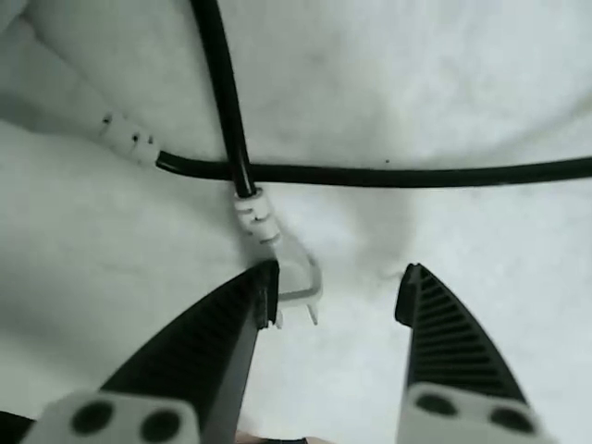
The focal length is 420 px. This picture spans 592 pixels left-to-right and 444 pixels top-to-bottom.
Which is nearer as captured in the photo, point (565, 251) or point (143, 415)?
point (143, 415)

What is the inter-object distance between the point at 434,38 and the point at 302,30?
2.8cm

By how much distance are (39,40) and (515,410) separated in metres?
0.123

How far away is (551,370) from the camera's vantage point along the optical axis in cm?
15.3

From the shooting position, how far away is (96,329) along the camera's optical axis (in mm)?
158

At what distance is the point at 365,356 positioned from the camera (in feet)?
0.512

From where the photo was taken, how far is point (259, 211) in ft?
0.371

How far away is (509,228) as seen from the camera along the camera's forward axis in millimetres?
115

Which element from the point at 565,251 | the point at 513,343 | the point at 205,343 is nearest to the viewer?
the point at 205,343

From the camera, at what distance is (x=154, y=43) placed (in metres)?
0.092

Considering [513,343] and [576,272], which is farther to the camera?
[513,343]

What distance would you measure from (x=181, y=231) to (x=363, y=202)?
5.5 cm

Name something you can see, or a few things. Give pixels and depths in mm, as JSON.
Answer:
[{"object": "white two-prong plug", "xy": [291, 278], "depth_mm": 129}, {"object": "white collar", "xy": [125, 138], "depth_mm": 105}]

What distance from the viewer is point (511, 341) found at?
0.144 metres

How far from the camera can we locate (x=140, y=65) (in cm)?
9.5

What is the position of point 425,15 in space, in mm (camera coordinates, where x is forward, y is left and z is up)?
(85, -25, 42)

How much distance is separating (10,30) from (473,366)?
0.122 metres

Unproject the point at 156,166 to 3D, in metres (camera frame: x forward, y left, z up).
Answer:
(0.110, 0.039, 0.015)
